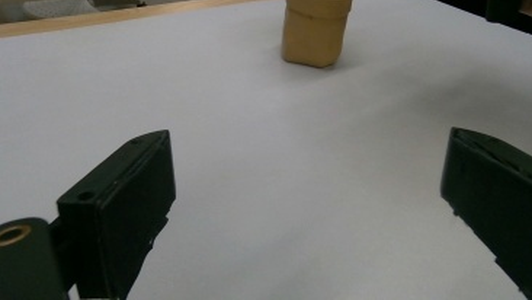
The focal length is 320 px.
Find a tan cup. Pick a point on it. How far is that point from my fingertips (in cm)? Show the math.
Where the fingertips would meet: pixel (300, 146), depth ≈ 11.4 cm
Tan cup: pixel (317, 13), depth ≈ 30.1 cm
Ahead = object depth - fingertip depth = 30.1 - 11.4 = 18.7 cm
Right of the fingertips ≈ 3.2 cm
Down from the fingertips ≈ -11.4 cm
Straight-line distance = √(ahead² + right² + down²) = √(18.7² + 3.2² + (-11.4)²) = 22.1 cm
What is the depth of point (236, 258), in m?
0.17
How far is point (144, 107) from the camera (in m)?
0.27
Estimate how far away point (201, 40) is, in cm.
37.3
